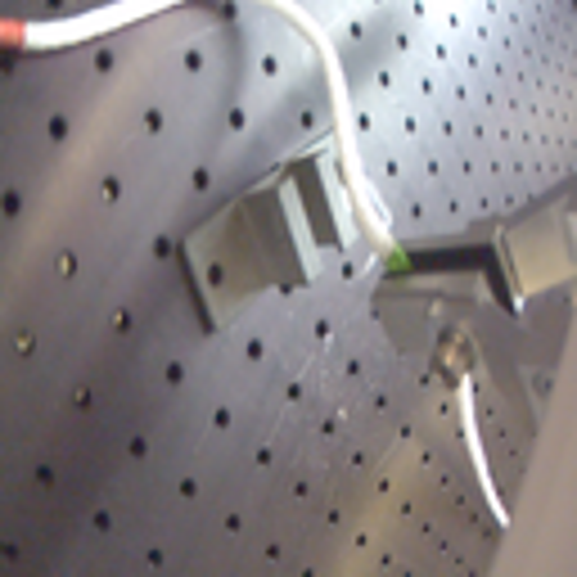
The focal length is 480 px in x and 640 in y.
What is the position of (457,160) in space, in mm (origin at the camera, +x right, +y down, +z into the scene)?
(98, -59, 266)

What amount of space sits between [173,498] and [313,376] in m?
0.073

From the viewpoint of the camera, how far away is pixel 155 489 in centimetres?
16.6

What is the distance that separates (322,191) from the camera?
17.3 centimetres

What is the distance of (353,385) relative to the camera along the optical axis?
0.221 metres

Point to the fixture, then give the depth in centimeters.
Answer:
(277,250), 17.5 centimeters

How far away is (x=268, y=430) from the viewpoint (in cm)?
19.4

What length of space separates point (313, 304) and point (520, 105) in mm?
221

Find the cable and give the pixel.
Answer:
(340,123)

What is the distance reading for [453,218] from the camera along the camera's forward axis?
264mm

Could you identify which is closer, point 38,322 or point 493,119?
point 38,322

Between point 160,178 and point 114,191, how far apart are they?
0.018m

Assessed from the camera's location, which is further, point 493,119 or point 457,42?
point 493,119

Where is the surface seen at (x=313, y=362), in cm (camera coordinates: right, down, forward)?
(0.9, 2.3, 20.7)

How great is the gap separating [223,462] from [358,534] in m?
0.087

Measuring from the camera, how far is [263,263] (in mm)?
185

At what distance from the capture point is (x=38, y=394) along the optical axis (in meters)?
0.141

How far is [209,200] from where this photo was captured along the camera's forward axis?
0.577 feet

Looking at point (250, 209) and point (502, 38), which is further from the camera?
point (502, 38)
